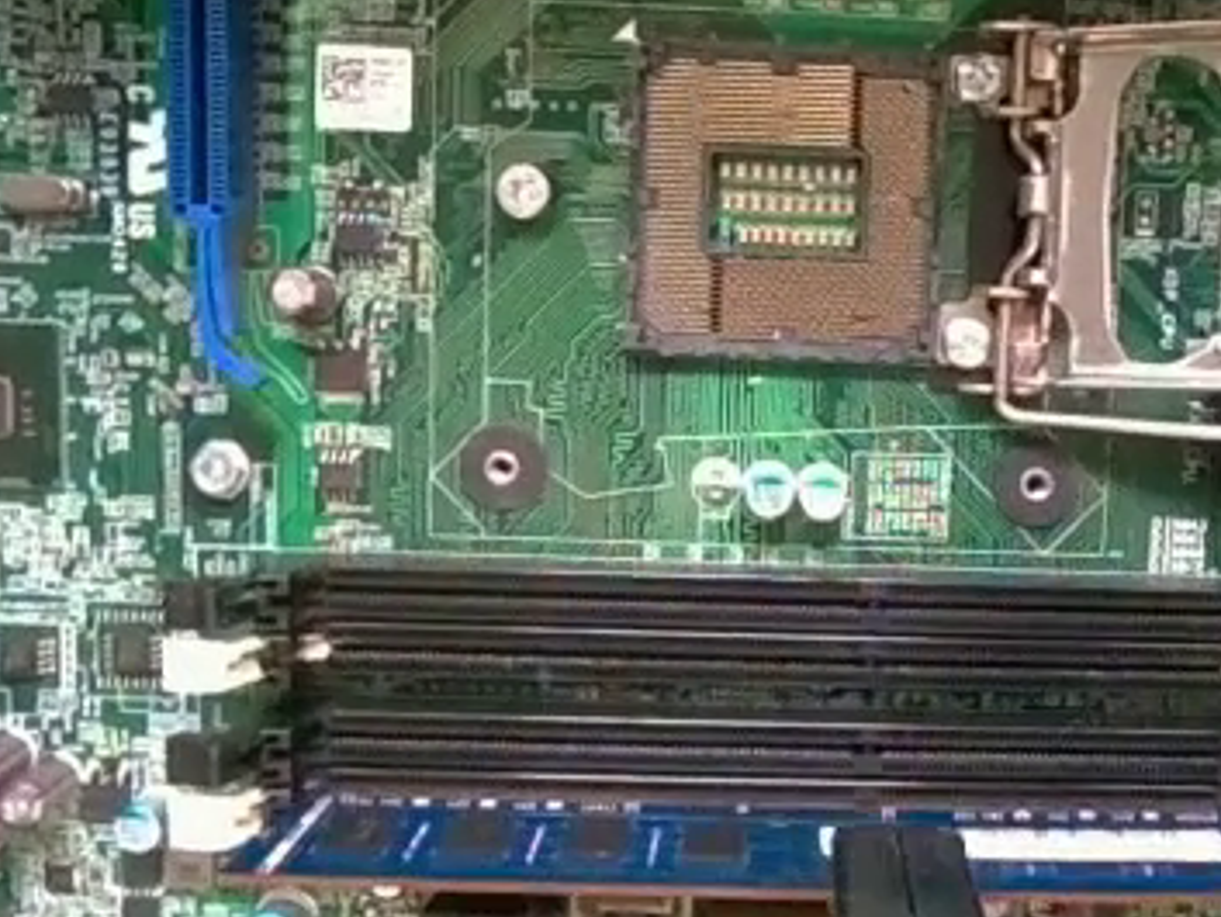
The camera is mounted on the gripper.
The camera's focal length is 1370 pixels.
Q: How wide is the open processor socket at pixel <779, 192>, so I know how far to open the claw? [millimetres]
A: 39 mm.
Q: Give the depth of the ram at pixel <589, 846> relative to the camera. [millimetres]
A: 172 mm.
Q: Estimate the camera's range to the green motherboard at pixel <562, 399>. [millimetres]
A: 190 mm.
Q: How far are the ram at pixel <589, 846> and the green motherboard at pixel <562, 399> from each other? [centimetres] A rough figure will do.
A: 6 cm.
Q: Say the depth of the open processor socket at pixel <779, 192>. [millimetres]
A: 188 mm.
